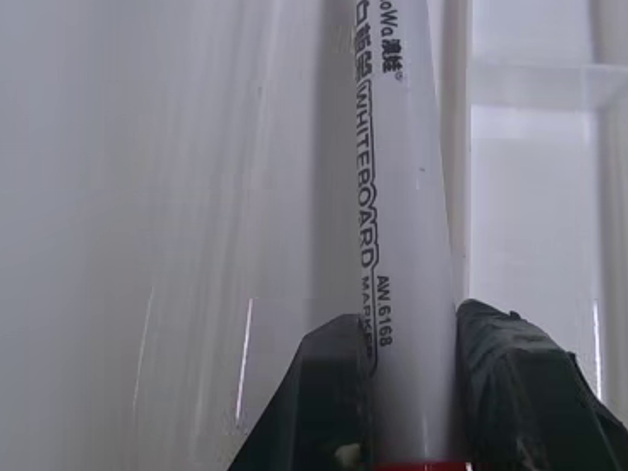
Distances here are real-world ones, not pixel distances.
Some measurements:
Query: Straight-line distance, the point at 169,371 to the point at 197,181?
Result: around 0.043 meters
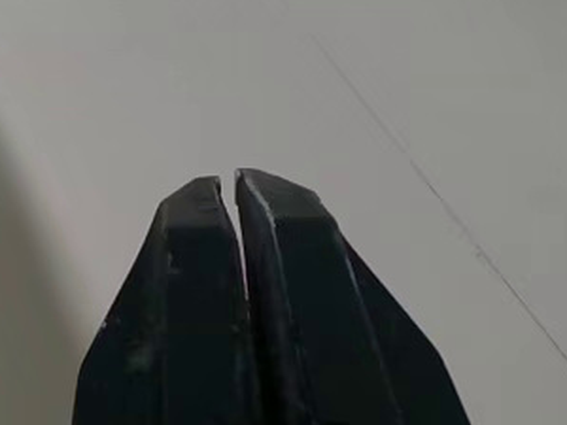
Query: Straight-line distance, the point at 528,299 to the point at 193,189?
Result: around 0.158 meters
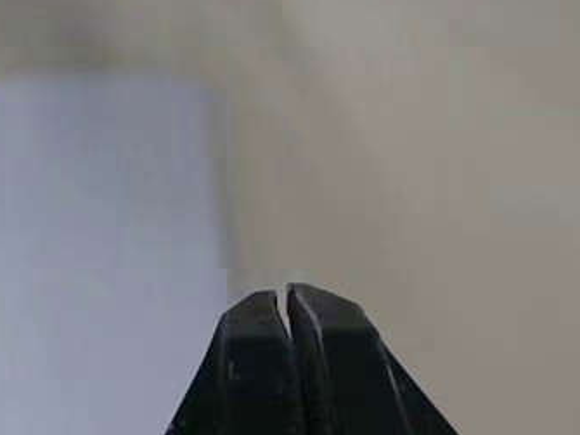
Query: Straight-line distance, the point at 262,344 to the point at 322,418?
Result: around 0.012 meters
